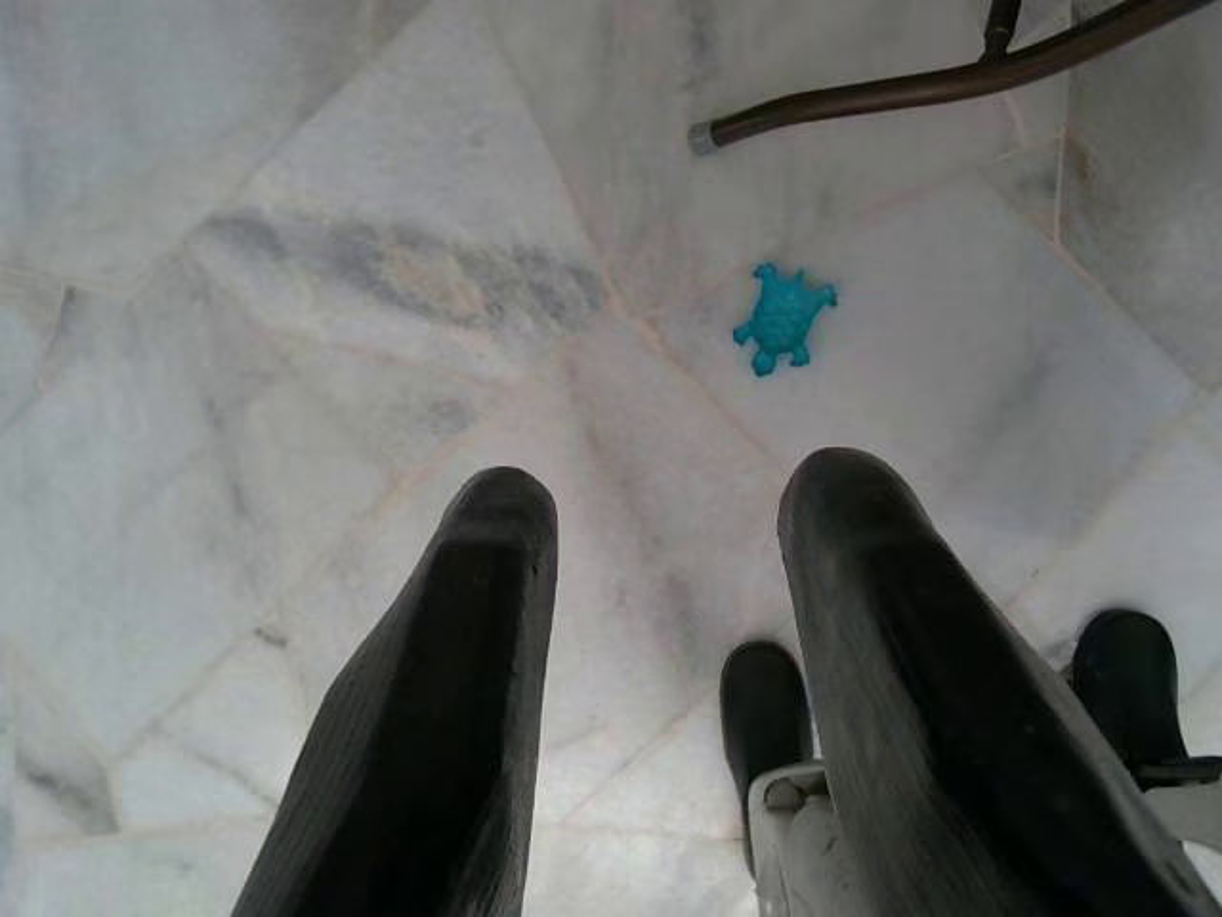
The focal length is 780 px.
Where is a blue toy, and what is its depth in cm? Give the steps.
Location: (781, 318)
Opposite edges: (754, 372), (803, 270)
Size in the image = sqrt((803 - 754)^2 + (372 - 270)^2) = 113 px
Physical size ≈ 9.5 cm
Distance from the camera = focal length * physical size / size in the image = 780 * 9.5 / 113 = 65.6 cm
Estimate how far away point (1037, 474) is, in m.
0.628
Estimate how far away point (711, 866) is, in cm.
63.9
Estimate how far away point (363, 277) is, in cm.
70.8
